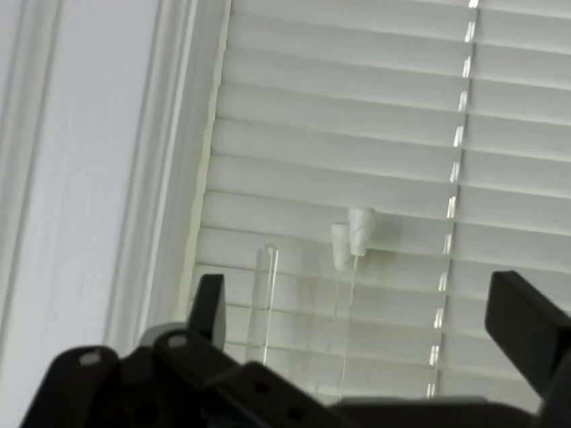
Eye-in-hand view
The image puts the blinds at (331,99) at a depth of 261 millimetres.
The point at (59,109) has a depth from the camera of 223 millimetres.
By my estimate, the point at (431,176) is 259 millimetres from the camera.
